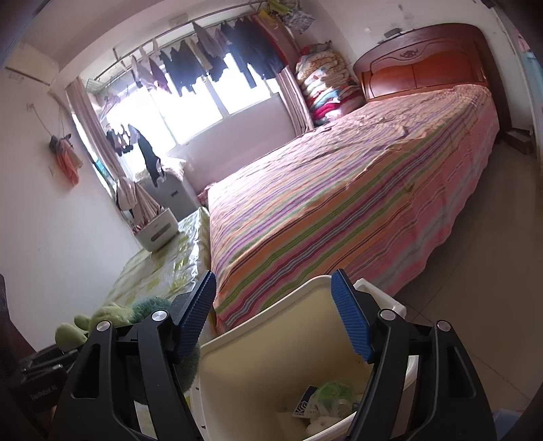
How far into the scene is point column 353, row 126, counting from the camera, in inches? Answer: That's 41.2 in.
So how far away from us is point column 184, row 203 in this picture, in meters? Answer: Its depth is about 2.179 m.
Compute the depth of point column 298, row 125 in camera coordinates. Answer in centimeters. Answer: That's 272.6 cm.
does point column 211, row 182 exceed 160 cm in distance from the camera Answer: yes
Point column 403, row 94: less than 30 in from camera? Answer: no
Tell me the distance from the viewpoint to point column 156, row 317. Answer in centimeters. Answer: Maybe 7.0 cm.
